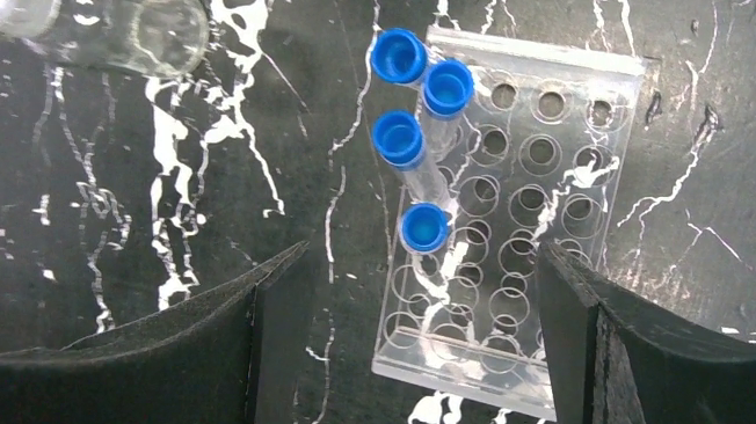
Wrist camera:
the blue cap at column 400, row 50 how wide
Use cm.
Answer:
Looks like 1.4 centimetres.
From where this photo was taken, how far away is the blue cap at column 400, row 50 (cm)?
Answer:
Estimated at 12.6 centimetres.
Give an estimate of the distance between the blue cap at column 400, row 50 and the blue-capped thin tube at column 448, row 82. Use cm.
Answer:
Estimated: 1.4 centimetres.
